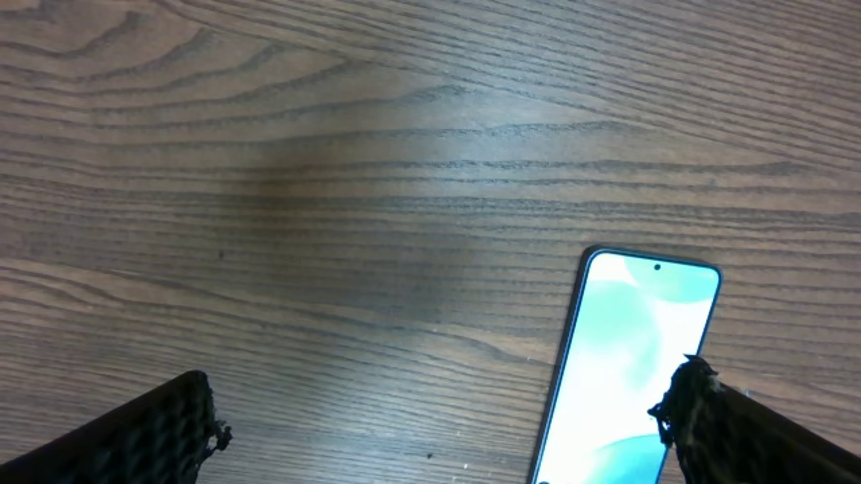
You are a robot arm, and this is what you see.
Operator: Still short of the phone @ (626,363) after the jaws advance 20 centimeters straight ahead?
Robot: No.
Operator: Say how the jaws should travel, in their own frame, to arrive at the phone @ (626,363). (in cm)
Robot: right: 10.7; down: 9.1; forward: 11.4
